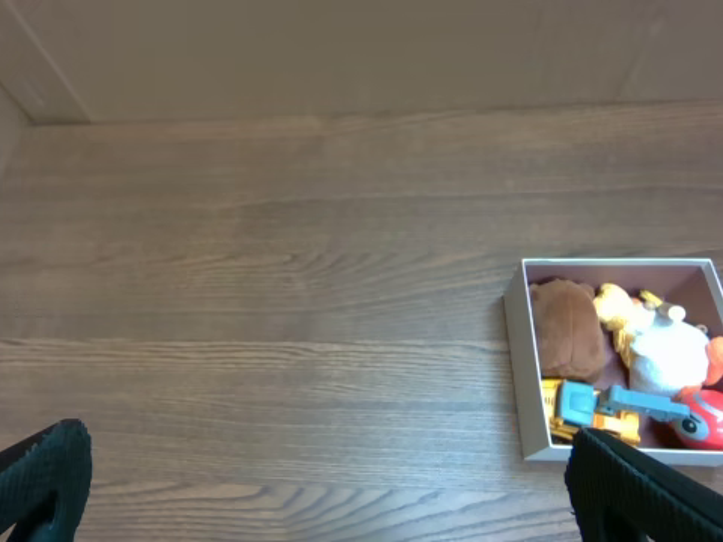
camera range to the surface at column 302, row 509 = 49.8 centimeters
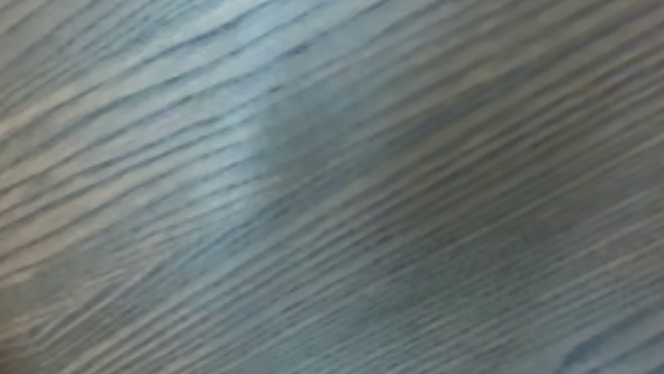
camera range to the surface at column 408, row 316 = 30.1 centimeters
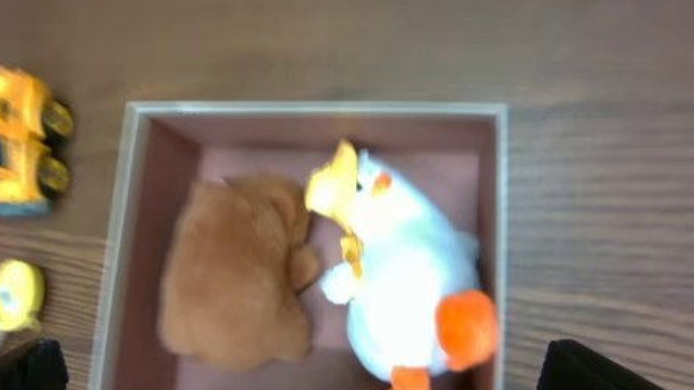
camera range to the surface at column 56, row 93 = 38.2 centimeters
